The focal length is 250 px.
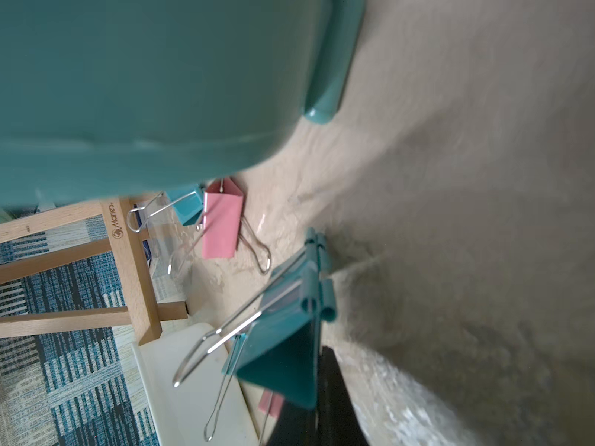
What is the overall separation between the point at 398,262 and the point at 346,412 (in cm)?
4.1

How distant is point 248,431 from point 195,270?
0.152m

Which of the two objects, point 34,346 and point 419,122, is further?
point 34,346

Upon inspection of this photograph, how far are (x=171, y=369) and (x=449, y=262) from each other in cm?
22.3

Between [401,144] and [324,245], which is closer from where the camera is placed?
[401,144]

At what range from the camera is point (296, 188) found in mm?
110

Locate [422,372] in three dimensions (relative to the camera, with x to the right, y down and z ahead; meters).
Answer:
(0.041, 0.045, 0.078)

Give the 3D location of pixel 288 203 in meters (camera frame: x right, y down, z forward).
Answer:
(-0.004, -0.008, 0.117)

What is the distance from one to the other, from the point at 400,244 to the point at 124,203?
315 millimetres

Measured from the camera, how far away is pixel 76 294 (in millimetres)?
747

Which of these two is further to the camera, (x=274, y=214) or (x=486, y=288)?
(x=274, y=214)

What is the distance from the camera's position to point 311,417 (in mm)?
64

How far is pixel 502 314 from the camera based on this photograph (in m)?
0.057

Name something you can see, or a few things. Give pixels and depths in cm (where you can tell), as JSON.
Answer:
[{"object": "light wooden easel", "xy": [129, 270], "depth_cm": 30.4}, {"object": "teal clip", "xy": [295, 347]}]

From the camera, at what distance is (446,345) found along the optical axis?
0.070m

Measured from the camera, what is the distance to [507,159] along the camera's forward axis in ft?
0.165

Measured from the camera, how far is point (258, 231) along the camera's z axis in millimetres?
148

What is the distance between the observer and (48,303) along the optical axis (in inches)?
28.14
